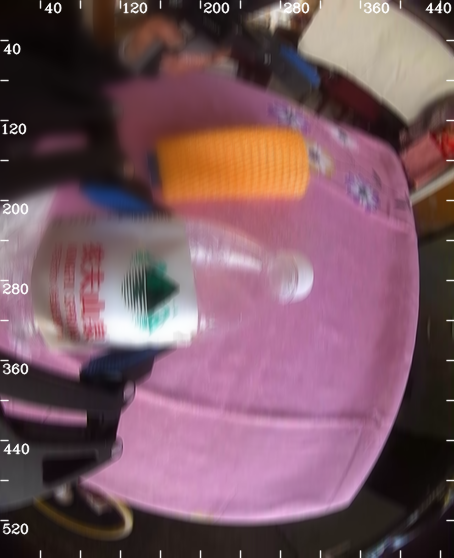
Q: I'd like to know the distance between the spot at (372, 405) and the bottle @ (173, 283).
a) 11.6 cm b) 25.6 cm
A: b
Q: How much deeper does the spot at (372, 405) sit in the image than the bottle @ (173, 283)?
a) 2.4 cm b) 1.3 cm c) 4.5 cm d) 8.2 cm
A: d
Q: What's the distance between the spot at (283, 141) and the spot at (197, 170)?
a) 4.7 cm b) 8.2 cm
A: b
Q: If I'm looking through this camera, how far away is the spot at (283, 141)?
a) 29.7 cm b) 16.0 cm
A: b
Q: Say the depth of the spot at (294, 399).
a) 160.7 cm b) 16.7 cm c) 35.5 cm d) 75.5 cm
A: b
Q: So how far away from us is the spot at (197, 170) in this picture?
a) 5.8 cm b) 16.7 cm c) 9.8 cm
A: b
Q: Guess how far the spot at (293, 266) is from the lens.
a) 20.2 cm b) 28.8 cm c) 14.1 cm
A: c
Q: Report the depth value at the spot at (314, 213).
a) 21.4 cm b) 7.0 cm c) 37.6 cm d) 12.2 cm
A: a
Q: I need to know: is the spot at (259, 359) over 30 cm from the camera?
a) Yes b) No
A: b
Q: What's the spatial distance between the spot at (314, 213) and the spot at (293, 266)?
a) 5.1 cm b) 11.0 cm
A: b
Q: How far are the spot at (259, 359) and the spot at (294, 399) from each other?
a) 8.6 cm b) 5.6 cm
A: b
